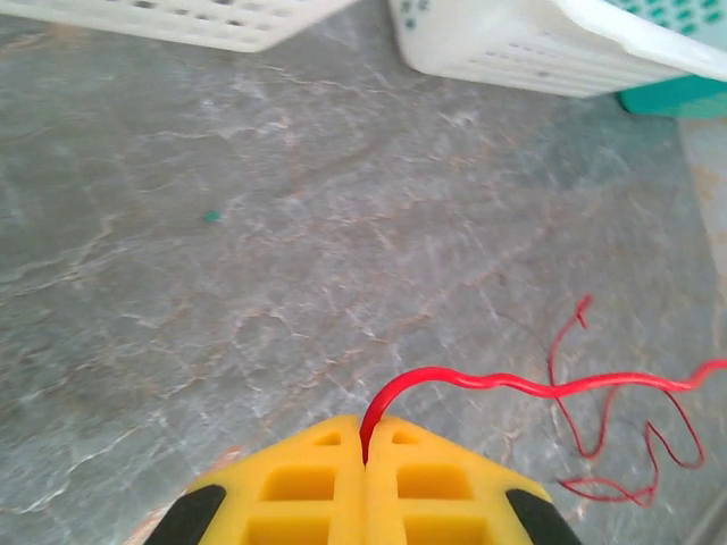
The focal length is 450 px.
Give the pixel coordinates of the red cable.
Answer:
[501, 380]

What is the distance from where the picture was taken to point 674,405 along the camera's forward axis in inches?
14.51

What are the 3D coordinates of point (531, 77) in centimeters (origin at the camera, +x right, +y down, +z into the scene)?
(10.5, -11.9, 26.8)

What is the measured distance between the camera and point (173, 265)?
166mm

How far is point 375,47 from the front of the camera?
0.798ft

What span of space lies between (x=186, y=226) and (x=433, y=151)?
14.7 centimetres

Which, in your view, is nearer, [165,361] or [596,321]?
[165,361]

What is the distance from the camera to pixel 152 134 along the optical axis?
0.556 feet

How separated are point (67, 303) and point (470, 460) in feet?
0.449

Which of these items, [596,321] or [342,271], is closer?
[342,271]

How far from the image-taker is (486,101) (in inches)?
11.50

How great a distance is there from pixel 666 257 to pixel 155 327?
0.437 meters

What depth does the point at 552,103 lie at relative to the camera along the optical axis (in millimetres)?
339

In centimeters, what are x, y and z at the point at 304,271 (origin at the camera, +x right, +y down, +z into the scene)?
(-2.3, -0.1, 19.7)

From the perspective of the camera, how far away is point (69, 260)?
14.8 centimetres

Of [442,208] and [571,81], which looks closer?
[442,208]

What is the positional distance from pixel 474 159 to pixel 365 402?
16.3cm

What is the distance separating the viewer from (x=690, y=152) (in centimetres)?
54.9
